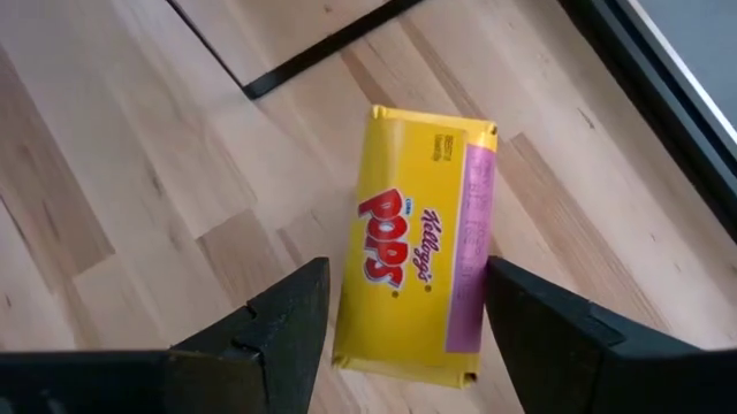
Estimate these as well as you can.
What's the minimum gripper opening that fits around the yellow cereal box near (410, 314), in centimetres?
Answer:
3.7
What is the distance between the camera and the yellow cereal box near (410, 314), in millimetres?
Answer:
96
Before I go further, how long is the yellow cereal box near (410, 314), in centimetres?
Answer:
7.0
